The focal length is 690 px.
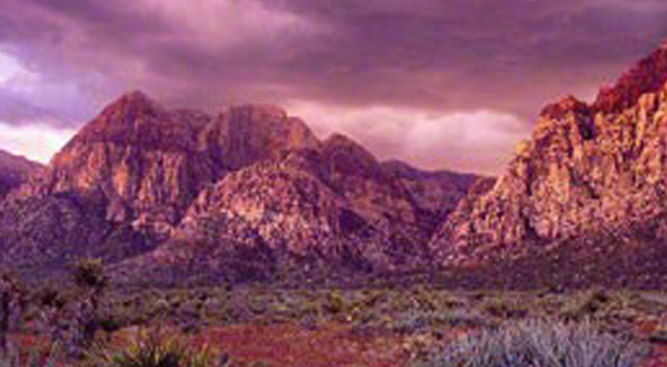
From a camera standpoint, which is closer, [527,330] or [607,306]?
[527,330]

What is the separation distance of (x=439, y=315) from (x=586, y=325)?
18386 mm

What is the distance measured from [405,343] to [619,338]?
29.3 feet

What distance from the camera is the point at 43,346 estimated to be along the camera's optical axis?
20.3m

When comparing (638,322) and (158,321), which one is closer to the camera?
(158,321)

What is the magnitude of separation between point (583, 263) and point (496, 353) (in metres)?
67.5

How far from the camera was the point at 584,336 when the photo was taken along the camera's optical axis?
41.8 feet

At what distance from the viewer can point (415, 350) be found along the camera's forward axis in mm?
20398

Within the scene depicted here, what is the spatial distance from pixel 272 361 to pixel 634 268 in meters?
59.2

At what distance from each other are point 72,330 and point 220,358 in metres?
5.68

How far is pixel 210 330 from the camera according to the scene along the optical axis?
96.8ft

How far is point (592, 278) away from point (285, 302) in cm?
3452

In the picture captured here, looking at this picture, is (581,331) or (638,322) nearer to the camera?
(581,331)

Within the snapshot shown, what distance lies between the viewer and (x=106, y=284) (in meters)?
23.9

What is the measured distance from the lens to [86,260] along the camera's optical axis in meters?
23.3

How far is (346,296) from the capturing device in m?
59.2

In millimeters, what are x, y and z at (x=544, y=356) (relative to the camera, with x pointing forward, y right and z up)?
(12278, 3731, -3086)

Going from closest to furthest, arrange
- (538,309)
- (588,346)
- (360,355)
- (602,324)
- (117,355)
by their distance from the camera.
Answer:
(117,355)
(588,346)
(360,355)
(602,324)
(538,309)

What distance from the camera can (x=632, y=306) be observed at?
127ft

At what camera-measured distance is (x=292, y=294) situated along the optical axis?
63.1 meters

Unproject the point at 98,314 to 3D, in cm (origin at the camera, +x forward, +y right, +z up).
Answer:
(2500, -861, -480)

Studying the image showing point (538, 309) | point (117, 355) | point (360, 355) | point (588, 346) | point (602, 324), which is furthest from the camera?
point (538, 309)

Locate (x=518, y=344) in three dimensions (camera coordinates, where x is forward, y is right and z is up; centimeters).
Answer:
(1339, 358, -313)
